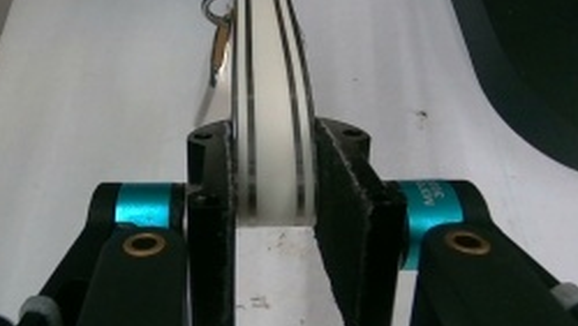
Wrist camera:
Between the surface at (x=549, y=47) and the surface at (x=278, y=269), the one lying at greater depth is the surface at (x=549, y=47).
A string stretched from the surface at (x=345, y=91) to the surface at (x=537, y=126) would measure 105 mm.
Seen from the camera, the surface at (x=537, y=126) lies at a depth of 294 mm.
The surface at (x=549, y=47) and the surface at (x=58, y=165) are 310 mm apart.
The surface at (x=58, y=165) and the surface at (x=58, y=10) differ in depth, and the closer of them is the surface at (x=58, y=165).
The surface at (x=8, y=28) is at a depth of 294 mm.
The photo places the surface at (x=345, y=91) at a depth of 306 mm.
